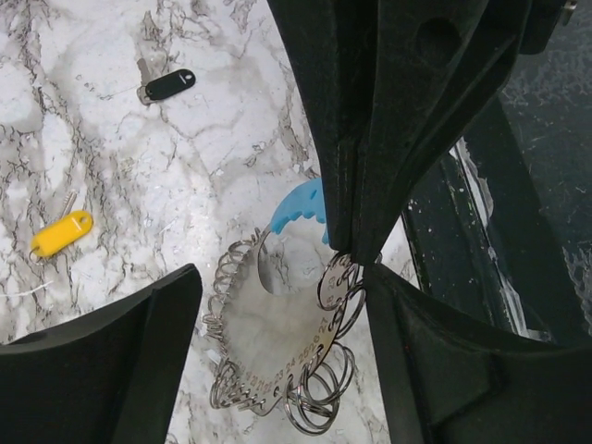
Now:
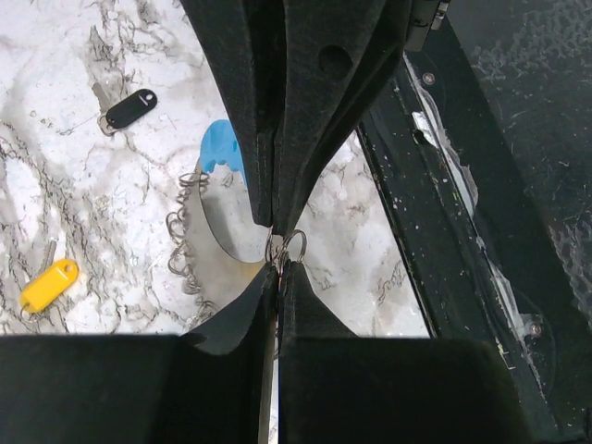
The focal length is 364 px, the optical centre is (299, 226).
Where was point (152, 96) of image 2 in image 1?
[191, 76]
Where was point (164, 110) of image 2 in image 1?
[200, 90]
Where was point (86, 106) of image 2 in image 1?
[129, 77]
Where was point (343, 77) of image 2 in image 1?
moved
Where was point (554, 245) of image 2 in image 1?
[567, 266]
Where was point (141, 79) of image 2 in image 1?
[184, 60]
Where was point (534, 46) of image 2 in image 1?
[557, 80]
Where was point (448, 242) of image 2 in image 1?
[459, 249]
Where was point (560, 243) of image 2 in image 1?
[572, 265]
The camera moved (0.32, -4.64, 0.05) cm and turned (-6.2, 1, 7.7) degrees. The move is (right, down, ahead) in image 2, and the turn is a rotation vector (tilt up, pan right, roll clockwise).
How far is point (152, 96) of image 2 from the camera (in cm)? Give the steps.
Same point in image 1: (191, 76)
Lens distortion: small
Without the rotation = (191, 76) rotated by (6.2, -1, -7.7) degrees = (155, 44)
Disparity in y = 44 − 96 = -52 px
Pixels from centre = 44 − 226 = -182 px
Depth = (focal length × move down − pixels from centre × move ahead) / disparity = (364 × (-4.64) − (-182) × 0.05) / (-52) = (-1688.96 − (-9.1)) / (-52) = -1679.86 / (-52) = 32.3 cm
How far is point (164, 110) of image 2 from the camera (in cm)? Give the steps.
Same point in image 1: (200, 90)
Lens distortion: small
Without the rotation = (200, 90) rotated by (6.2, -1, -7.7) degrees = (167, 58)
Disparity in y = 58 − 110 = -52 px
Pixels from centre = 58 − 226 = -168 px
Depth = (focal length × move down − pixels from centre × move ahead) / disparity = (364 × (-4.64) − (-168) × 0.05) / (-52) = (-1688.96 − (-8.4)) / (-52) = -1680.56 / (-52) = 32.3 cm
